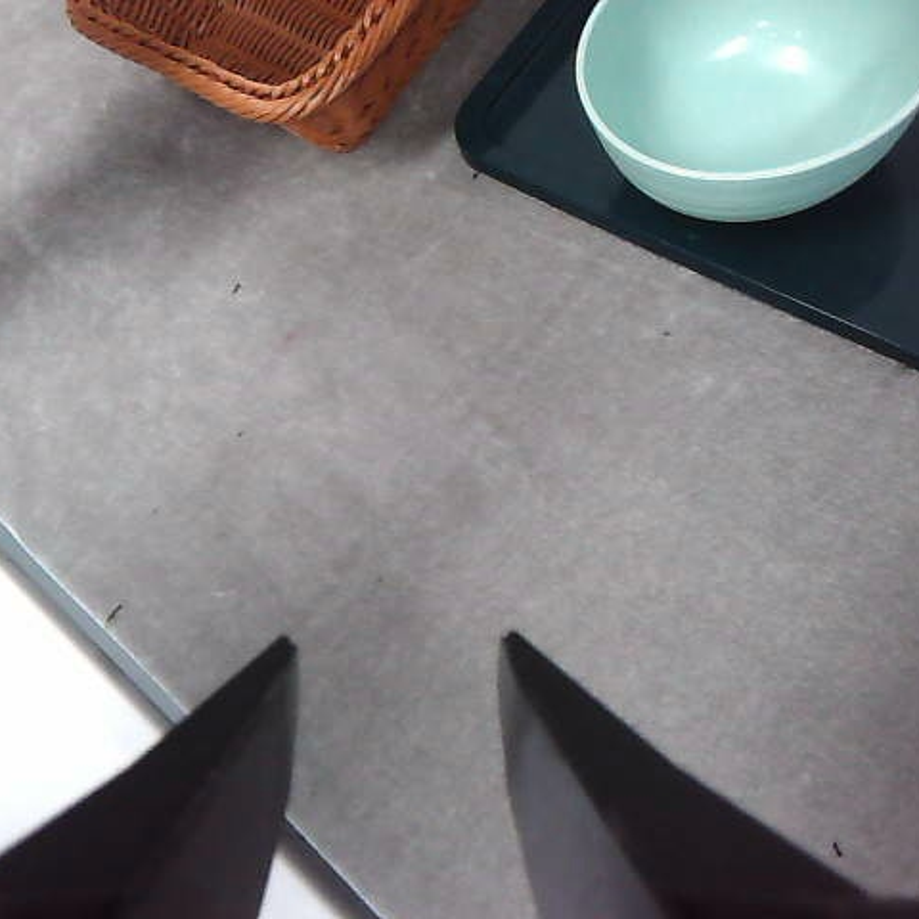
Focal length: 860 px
The camera is separated from the basket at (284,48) by 448 mm.
From the current fingertip position, the bowl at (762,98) is reached by moving 146 mm to the right, 80 mm up and 269 mm forward.
The basket is positioned to the gripper's left.
